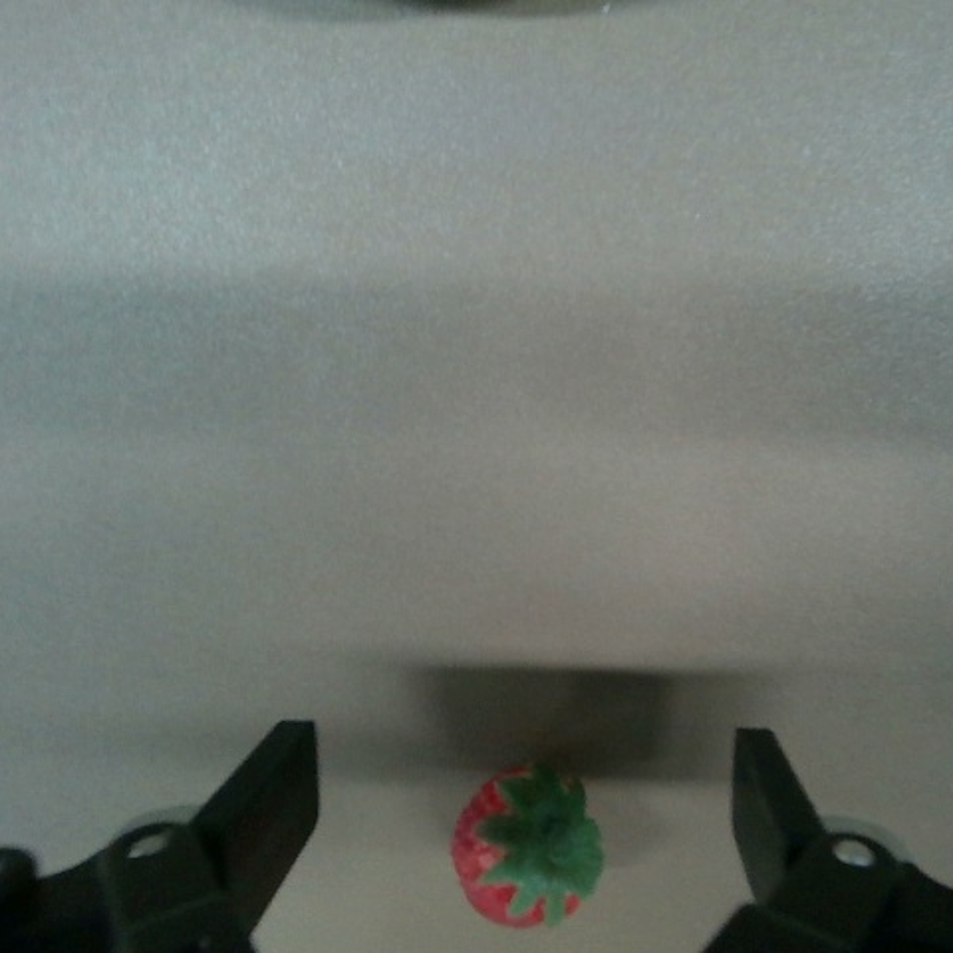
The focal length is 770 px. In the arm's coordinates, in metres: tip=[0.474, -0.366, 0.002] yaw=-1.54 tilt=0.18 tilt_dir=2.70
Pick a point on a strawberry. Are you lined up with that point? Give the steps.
Strawberry: at (527, 850)
Spot straight below the gripper: (525, 776)
Gap right in the picture ≈ 0.001 m
Gap up in the picture ≈ -0.010 m
Picture right, in the arm's axes = (cos(yaw), sin(yaw)) = (cos(-1.54), sin(-1.54)) = (0.031, -1.000)
Picture up, in the arm's axes = (-sin(yaw), cos(yaw)) = (1.000, 0.031)
Move = gap right * picture right + gap up * picture up = 0.001 * (0.031, -1.000) + (-0.010) * (1.000, 0.031) = (-0.010, -0.001) m
New position = tip + move = (0.474, -0.366) + (-0.010, -0.001) = (0.464, -0.367) m
Distance to move = sqrt((-0.010)^2 + (-0.001)^2) = 0.010 m
Lined up (within 0.02 m)? 0.010 < 0.02, so yes
